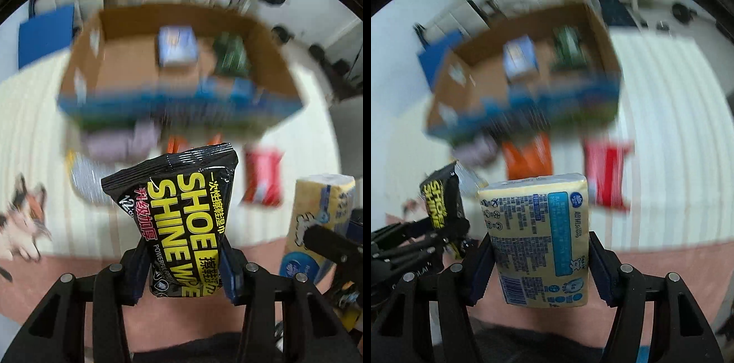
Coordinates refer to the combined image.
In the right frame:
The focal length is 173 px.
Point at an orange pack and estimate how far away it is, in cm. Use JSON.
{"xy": [528, 159], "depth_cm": 29.1}
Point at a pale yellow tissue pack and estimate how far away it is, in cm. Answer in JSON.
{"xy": [538, 239], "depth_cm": 9.1}
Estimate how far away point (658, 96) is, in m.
0.232
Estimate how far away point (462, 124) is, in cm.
26.9
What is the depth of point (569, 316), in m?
0.266
